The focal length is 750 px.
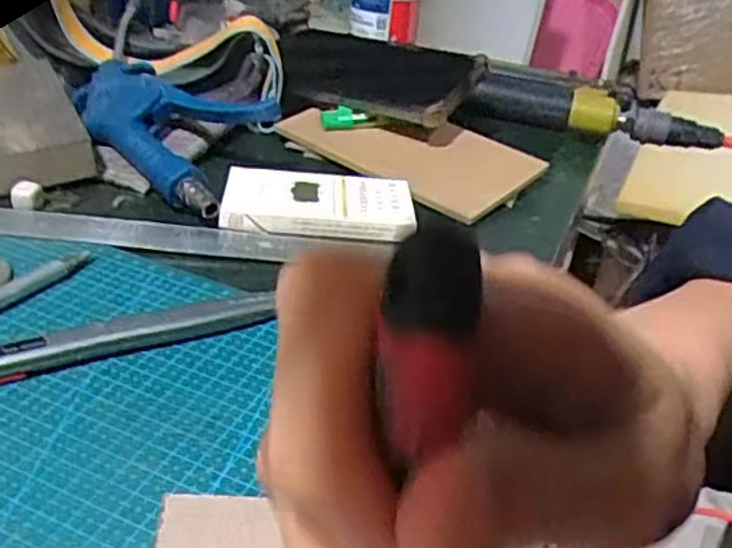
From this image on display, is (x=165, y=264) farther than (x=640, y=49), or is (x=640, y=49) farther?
(x=640, y=49)

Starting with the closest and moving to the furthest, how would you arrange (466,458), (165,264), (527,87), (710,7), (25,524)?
1. (466,458)
2. (25,524)
3. (165,264)
4. (527,87)
5. (710,7)

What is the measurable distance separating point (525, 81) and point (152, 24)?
29.8cm

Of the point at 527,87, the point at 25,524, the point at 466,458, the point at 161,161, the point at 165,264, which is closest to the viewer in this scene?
the point at 466,458

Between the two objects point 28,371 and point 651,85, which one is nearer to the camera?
point 28,371

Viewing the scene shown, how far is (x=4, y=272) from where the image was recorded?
339 millimetres

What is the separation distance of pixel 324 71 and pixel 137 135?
0.162 m

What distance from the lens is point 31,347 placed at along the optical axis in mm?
284

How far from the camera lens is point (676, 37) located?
132.3cm

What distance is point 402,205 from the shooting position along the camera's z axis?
430 mm

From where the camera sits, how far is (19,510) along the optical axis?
9.11 inches

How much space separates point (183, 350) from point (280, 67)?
0.946 ft

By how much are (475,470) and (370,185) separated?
1.151 feet

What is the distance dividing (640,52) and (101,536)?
4.524ft

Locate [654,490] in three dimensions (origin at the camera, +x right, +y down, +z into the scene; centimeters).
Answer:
(5.0, 3.8, 13.2)

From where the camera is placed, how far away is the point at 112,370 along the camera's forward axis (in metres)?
0.292

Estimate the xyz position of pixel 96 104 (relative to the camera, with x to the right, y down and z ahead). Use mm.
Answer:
(-168, -106, 469)

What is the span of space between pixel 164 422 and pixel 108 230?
0.499ft

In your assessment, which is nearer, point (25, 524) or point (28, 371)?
point (25, 524)

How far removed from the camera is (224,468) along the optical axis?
254 millimetres

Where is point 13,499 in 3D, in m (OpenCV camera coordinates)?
(-0.110, 0.070, 0.235)

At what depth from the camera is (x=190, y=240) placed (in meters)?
0.389

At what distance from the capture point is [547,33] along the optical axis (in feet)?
4.756
